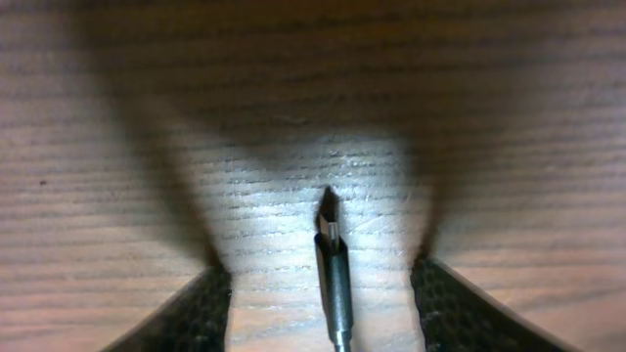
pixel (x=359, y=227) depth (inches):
3.3
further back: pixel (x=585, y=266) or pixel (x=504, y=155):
pixel (x=585, y=266)
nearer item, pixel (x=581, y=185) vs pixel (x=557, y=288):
pixel (x=581, y=185)
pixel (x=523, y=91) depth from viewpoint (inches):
2.4
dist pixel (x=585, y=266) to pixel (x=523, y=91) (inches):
2.9
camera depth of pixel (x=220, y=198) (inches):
3.0
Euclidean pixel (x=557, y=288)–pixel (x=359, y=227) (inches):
3.0
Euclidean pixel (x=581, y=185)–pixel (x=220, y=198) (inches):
3.5
